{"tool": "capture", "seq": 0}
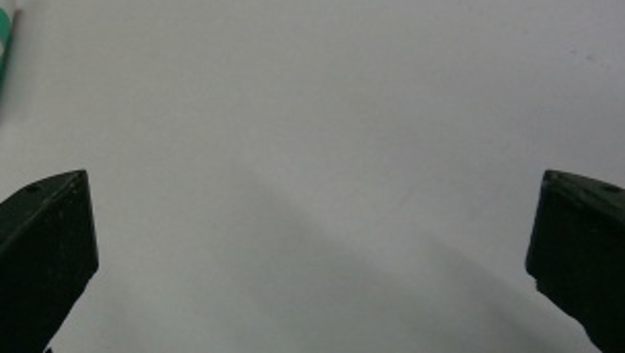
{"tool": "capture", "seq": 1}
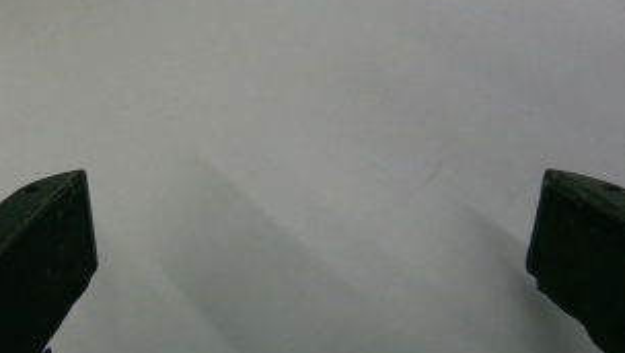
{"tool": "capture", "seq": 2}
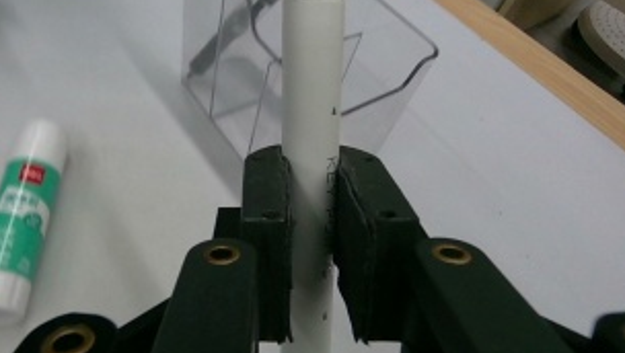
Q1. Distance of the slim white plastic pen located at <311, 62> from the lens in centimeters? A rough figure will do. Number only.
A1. 9

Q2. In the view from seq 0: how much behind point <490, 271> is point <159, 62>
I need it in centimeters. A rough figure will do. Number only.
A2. 6

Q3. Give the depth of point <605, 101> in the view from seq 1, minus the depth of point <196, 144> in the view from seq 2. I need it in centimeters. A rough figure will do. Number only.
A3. -13

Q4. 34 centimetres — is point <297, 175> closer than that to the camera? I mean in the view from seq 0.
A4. yes

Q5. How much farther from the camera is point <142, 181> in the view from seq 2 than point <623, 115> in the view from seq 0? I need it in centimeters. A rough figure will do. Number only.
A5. 9

